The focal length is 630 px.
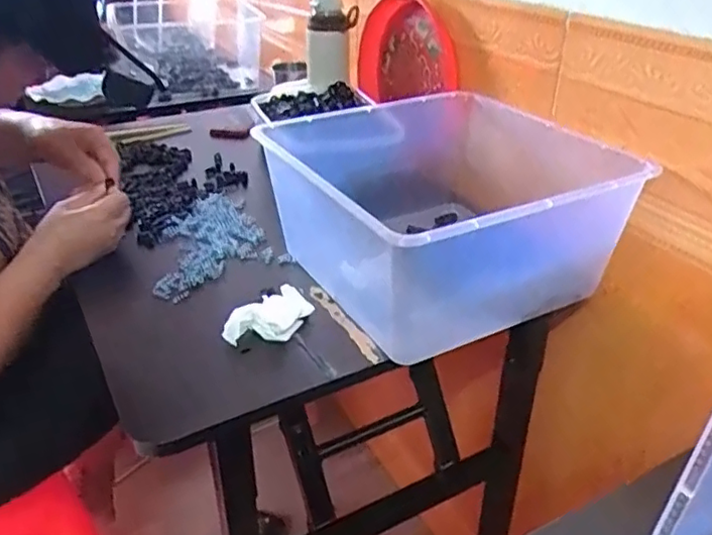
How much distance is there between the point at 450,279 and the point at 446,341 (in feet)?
0.227

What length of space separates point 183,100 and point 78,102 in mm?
176

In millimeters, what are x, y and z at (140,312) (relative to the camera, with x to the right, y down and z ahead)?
(-240, 50, 705)

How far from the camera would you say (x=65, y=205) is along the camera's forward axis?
2.158 feet

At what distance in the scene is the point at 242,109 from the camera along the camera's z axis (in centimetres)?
109.8

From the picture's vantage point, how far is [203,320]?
65.8 cm

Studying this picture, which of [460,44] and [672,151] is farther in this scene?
[460,44]

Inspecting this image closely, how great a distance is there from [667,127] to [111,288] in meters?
0.599

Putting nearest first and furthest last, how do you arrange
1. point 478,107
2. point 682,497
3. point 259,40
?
point 682,497 → point 478,107 → point 259,40

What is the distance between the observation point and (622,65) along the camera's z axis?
1.929ft

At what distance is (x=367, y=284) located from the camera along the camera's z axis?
1.981ft

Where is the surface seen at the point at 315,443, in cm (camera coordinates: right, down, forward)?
(-4.3, 18.4, 66.0)

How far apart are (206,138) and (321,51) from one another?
0.237 metres

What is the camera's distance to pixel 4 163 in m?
0.832

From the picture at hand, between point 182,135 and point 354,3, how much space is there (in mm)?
345

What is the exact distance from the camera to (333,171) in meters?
0.785

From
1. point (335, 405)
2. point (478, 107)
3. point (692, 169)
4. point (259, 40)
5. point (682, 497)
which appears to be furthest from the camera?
point (259, 40)

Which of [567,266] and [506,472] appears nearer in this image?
[567,266]

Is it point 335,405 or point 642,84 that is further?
point 335,405

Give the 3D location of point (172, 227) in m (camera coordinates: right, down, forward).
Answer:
(-0.217, -0.047, 0.750)

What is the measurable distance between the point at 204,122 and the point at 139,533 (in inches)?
29.15

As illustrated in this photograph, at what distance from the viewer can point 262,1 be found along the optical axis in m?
1.351

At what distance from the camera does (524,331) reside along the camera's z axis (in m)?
0.687
